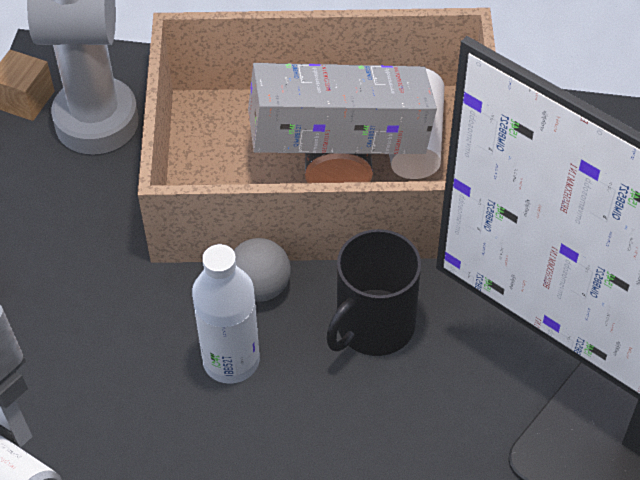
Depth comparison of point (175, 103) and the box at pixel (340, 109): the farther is point (175, 103).
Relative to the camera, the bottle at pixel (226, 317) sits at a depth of 1.26 m.
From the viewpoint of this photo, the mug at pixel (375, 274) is 1.40 m away.
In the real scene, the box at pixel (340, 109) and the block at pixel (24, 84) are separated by 0.40 m, point to point.
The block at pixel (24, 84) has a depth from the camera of 1.54 m.
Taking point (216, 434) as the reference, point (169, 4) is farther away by 1.44 m.
